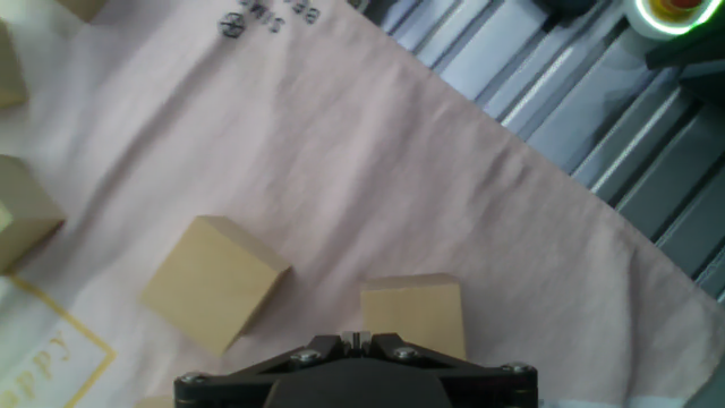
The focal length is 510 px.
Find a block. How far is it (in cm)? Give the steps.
Pixel: (218, 277)
Opposite edges: (172, 252), (256, 312)
Size in pixels = √((256 − 172)² + (312 − 252)²) = 103 px
Actual size ≈ 6.1 cm
Depth = focal length × actual size / size in pixels = 510 × 6.1 / 103 = 30.2 cm
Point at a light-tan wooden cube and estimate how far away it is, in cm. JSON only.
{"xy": [31, 215], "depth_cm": 32.0}
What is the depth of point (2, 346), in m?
0.352
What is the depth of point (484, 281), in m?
0.361
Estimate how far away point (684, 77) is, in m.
0.361
